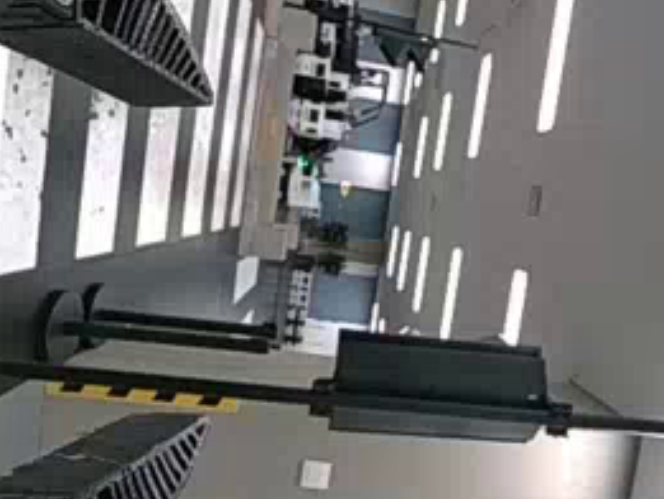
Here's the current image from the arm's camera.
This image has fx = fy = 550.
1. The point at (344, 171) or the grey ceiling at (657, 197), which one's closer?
It looks like the grey ceiling at (657, 197) is nearer.
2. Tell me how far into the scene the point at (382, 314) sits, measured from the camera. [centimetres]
Somewhere near 983.6 cm.
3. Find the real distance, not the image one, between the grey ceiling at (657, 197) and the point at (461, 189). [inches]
That's roughly 161.6 in.
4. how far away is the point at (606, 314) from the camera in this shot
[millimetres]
Close to 2824 mm.
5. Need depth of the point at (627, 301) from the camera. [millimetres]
Close to 2649 mm.
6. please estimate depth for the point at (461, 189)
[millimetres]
Roughly 6576 mm.
